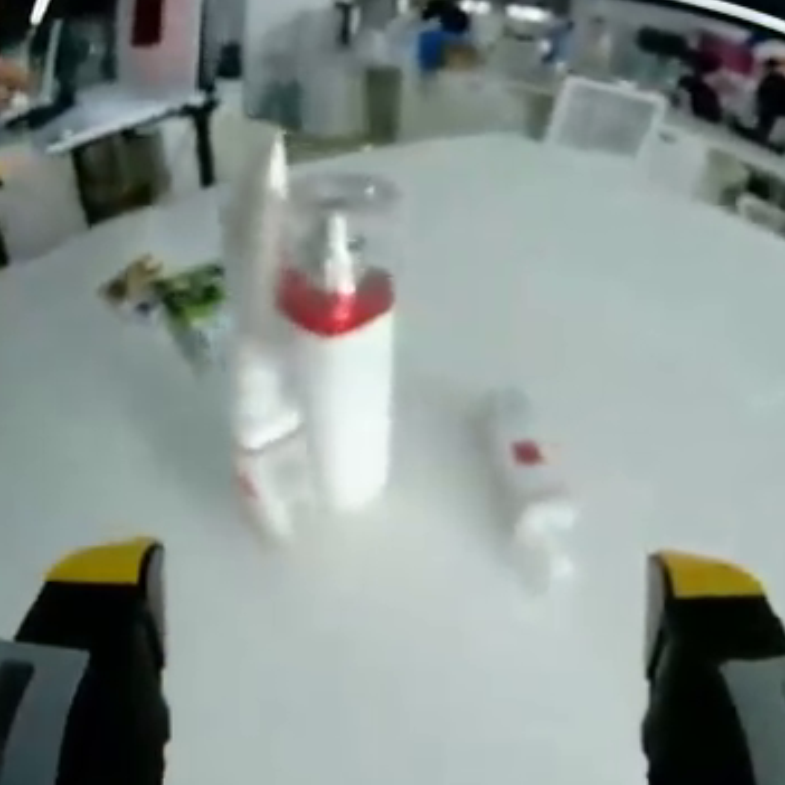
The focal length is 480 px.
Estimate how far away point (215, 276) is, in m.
0.431
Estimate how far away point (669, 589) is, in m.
0.075
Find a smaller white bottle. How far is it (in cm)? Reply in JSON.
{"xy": [540, 504], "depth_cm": 22.2}
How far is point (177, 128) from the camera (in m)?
1.637
